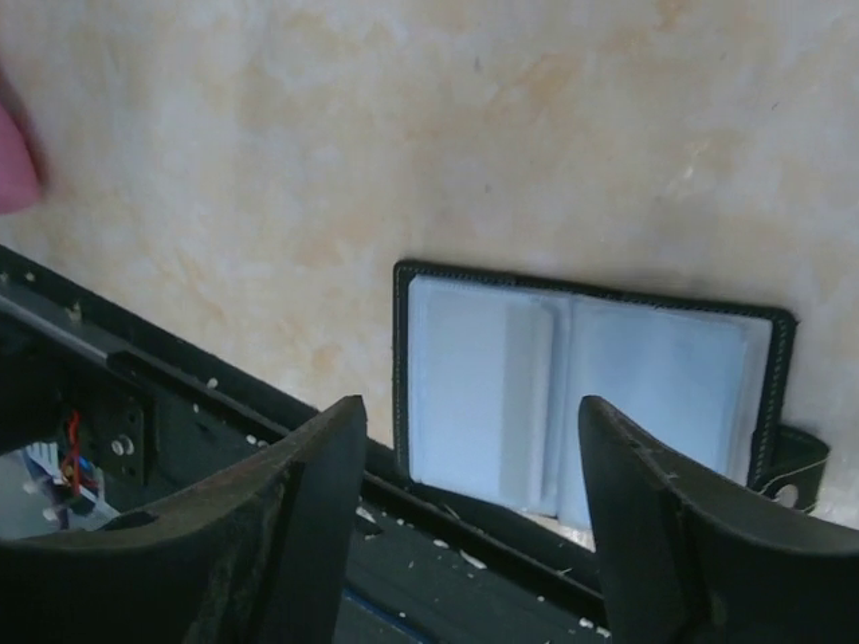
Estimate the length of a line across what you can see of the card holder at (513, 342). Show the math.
Real span ≈ 15.6 cm
Opposite edges: (394, 380), (779, 431)
Apparent span = √((779 - 394)² + (431 - 380)²) = 388 px
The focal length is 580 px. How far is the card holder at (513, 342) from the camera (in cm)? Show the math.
Distance from the camera = focal length × real span / apparent span = 580 × 15.6 / 388 = 23.3 cm
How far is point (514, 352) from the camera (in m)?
0.231
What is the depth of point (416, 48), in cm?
22.7
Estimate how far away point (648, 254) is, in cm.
20.8
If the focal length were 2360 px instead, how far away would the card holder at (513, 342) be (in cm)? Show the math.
Distance from the camera = focal length × real span / apparent span = 2360 × 15.6 / 388 = 94.9 cm
